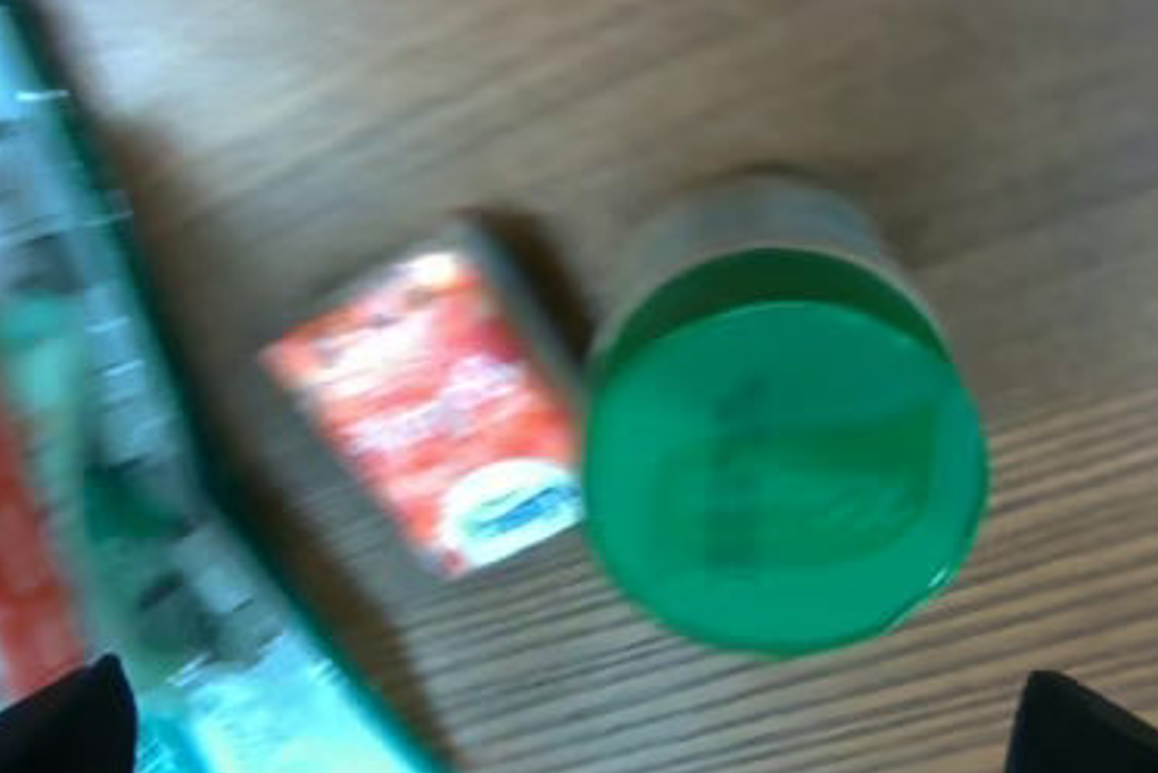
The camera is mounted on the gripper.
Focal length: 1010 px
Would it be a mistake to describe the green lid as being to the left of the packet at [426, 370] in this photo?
yes
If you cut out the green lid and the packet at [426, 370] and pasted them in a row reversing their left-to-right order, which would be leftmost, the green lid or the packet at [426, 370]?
the green lid
